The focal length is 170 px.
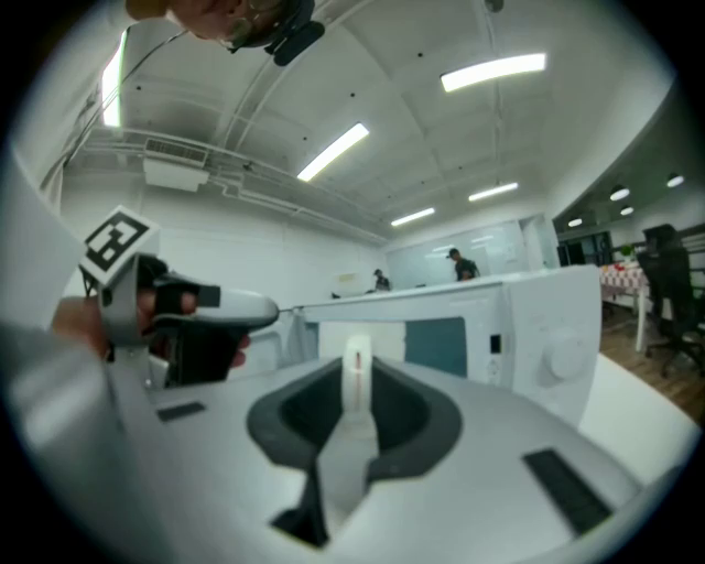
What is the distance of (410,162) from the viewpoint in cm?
333.2

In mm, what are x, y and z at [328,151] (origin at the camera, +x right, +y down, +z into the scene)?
(-359, -1642, 1833)

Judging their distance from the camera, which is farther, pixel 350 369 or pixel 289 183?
pixel 289 183

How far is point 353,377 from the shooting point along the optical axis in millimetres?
97

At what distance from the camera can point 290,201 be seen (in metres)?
3.306

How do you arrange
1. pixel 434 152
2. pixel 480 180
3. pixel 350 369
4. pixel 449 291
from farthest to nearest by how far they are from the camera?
pixel 480 180 → pixel 434 152 → pixel 449 291 → pixel 350 369

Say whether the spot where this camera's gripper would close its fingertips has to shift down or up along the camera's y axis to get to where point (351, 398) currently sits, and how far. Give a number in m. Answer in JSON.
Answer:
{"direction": "down", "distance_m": 0.026}

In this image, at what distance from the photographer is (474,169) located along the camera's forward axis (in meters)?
3.336

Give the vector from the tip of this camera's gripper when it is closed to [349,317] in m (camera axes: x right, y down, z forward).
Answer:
(-0.003, 0.009, 0.147)

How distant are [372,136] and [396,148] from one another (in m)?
0.609

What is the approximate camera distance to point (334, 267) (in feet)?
14.113

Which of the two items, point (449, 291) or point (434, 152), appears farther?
point (434, 152)

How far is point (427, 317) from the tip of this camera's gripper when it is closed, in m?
0.124

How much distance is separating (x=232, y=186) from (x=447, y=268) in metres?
5.472

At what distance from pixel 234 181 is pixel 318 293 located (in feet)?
9.091

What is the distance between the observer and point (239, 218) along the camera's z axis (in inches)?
106.92

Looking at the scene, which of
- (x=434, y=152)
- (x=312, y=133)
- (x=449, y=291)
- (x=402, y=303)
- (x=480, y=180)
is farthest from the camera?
(x=480, y=180)

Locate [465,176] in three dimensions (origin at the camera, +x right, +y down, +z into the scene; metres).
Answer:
(2.950, -2.743, 3.610)

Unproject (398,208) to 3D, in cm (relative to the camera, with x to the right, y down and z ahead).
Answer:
(141.1, -234.2, 528.4)

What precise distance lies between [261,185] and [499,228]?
5.911 metres

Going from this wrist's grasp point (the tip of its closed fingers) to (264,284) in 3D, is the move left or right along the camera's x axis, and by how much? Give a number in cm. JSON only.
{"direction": "left", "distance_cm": 171.4}

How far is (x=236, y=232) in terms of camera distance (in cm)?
263.7

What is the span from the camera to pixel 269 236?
3.140 meters

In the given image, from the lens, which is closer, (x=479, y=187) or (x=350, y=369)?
(x=350, y=369)

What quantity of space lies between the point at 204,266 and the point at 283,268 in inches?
58.17

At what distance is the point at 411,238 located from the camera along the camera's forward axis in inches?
215.83

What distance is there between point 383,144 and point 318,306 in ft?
12.335
